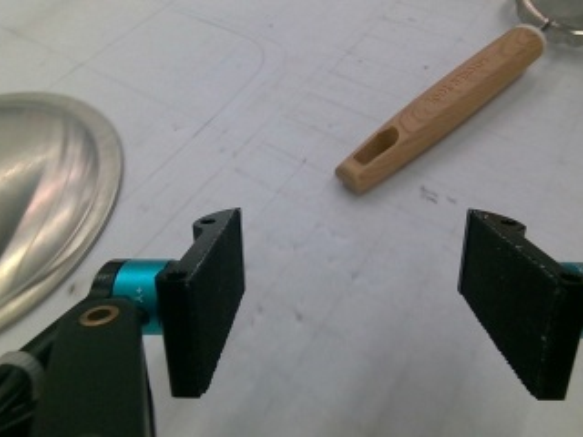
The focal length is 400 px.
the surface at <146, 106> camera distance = 214 mm
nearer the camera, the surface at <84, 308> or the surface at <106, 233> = the surface at <84, 308>
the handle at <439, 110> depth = 164 mm
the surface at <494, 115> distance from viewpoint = 182 mm
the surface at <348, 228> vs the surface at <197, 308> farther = the surface at <348, 228>
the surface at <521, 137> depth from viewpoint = 174 mm
